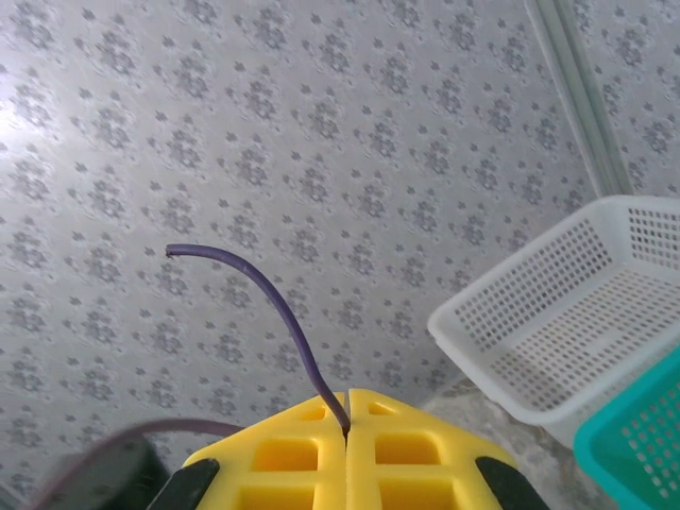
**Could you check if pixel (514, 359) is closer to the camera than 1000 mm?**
Yep.

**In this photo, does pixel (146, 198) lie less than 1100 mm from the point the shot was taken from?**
Yep.

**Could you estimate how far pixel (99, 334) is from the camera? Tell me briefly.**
Pixel (99, 334) lies at roughly 555 mm from the camera.

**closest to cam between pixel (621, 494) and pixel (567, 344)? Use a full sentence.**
In the depth comparison of pixel (621, 494) and pixel (567, 344), the closer one is pixel (621, 494).

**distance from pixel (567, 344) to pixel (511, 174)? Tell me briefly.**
The distance separating pixel (567, 344) and pixel (511, 174) is roughly 262 mm.

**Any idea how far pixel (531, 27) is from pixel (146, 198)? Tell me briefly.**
As the crow flies, pixel (531, 27) to pixel (146, 198) is 587 mm.

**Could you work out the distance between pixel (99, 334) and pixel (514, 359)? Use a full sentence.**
Pixel (514, 359) lies at a distance from pixel (99, 334) of about 576 mm.

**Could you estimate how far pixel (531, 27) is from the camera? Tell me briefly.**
The camera depth at pixel (531, 27) is 592 mm.

